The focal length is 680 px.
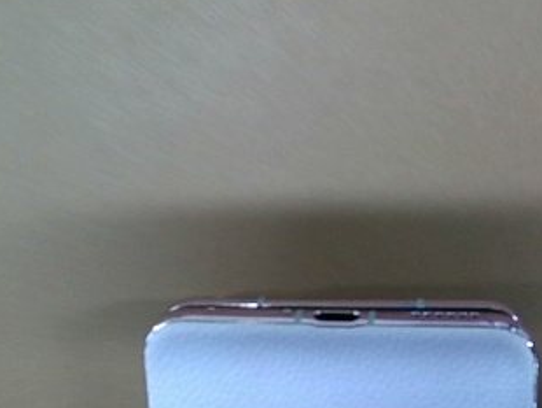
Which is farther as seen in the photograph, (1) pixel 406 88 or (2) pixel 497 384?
(1) pixel 406 88

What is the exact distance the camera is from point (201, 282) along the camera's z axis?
0.541ft

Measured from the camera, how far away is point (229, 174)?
162 mm

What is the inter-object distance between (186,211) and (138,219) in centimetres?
1.1

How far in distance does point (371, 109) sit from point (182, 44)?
45 millimetres

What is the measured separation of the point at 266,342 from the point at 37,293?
6.5 centimetres

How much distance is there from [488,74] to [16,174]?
111 millimetres

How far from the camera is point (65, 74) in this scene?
0.530 ft

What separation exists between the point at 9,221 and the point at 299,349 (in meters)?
0.08

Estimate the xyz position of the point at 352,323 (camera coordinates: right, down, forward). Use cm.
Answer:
(1.6, 2.3, 12.8)

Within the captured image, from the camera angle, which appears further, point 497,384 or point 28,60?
point 28,60

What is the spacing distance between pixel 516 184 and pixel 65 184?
10.5 cm

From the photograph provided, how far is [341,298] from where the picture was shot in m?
0.16

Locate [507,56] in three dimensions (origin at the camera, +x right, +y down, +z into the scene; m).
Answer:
(0.056, -0.035, 0.154)

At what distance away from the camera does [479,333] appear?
0.400 feet

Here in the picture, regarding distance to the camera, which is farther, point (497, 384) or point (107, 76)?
point (107, 76)

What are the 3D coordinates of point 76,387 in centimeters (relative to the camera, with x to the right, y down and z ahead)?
(-4.5, 4.3, 16.9)

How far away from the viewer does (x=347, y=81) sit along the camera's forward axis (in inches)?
6.22

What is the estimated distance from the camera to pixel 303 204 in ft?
0.53

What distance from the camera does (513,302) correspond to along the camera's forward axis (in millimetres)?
159

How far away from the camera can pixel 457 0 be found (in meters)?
0.15
